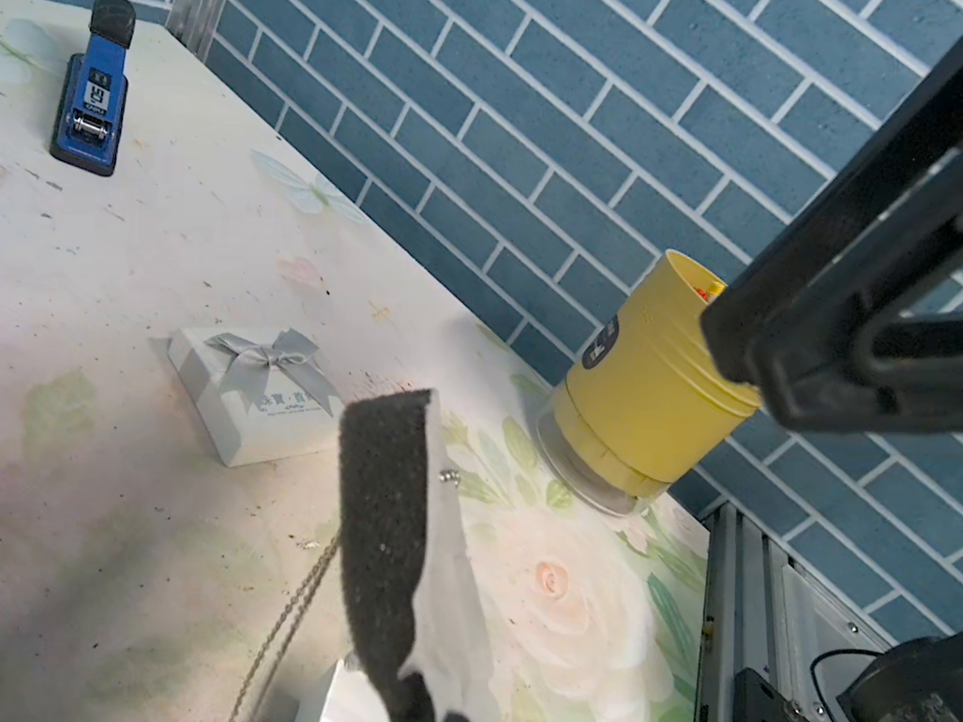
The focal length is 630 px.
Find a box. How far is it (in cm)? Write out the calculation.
Pixel: (263, 417)
Edge pixels: (230, 326), (292, 454)
Span in pixels = sqrt((292 - 230)^2 + (454 - 326)^2) = 142 px
Actual span: about 7.0 cm
Distance = focal length * actual span / span in pixels = 630 * 7.0 / 142 = 31.1 cm
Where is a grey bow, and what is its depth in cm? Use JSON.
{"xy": [289, 355], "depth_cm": 33.8}
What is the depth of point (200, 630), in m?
0.238
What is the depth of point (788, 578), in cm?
55.4
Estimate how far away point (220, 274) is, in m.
0.398
